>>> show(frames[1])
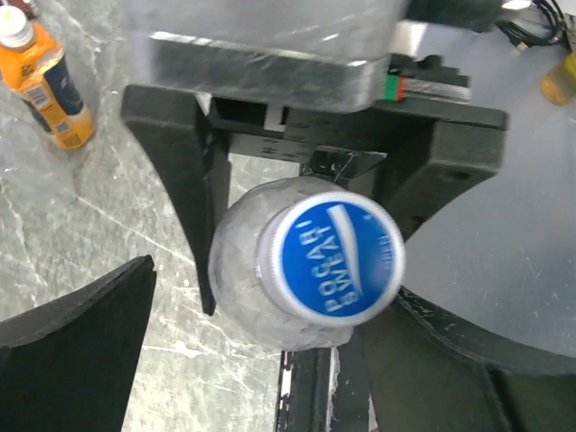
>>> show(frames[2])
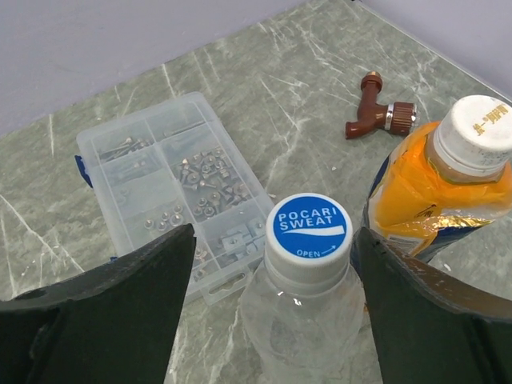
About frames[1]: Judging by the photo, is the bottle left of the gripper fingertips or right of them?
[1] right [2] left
2

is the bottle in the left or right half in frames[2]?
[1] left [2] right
2

